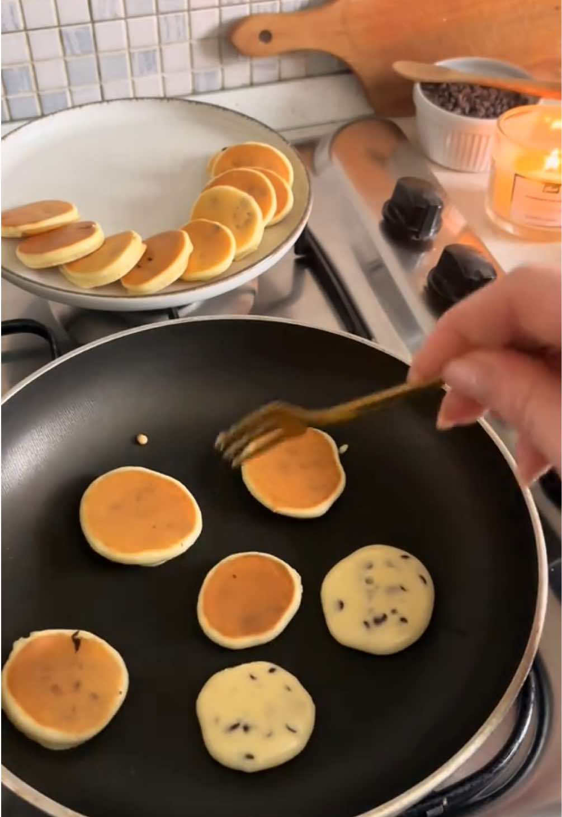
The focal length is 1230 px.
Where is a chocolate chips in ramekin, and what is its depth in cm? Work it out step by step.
Location: (473, 99)
Edge pixels: (424, 94), (537, 101)
Apparent size = sqrt((537 - 424)^2 + (101 - 94)^2) = 113 px
True size: about 7.4 cm
Distance from the camera = focal length * true size / apparent size = 1230 * 7.4 / 113 = 80.5 cm
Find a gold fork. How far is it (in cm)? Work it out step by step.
Location: (298, 421)
Edge pixels: (215, 445), (440, 382)
Apparent size = sqrt((440 - 215)^2 + (445 - 382)^2) = 234 px
True size: about 11.6 cm
Distance from the camera = focal length * true size / apparent size = 1230 * 11.6 / 234 = 61.0 cm
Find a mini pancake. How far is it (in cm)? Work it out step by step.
Location: (139, 517)
Edge pixels: (80, 509), (201, 525)
Apparent size = sqrt((201 - 80)^2 + (525 - 509)^2) = 122 px
True size: about 6.2 cm
Distance from the camera = focal length * true size / apparent size = 1230 * 6.2 / 122 = 62.5 cm
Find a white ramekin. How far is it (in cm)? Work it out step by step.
Location: (457, 127)
Edge pixels: (443, 165), (483, 58)
Apparent size = sqrt((483 - 443)^2 + (165 - 58)^2) = 114 px
True size: about 7.5 cm
Distance from the camera = focal length * true size / apparent size = 1230 * 7.5 / 114 = 80.9 cm
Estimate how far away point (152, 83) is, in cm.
81.5
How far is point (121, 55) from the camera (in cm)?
79.0
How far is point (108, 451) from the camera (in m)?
0.66
